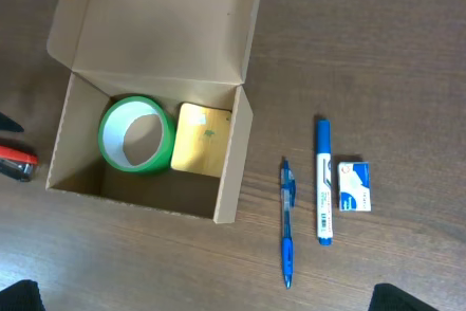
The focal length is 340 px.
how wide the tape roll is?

around 9.5 cm

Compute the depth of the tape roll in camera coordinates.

around 42.3 cm

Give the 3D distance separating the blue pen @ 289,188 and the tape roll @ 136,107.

around 20.8 cm

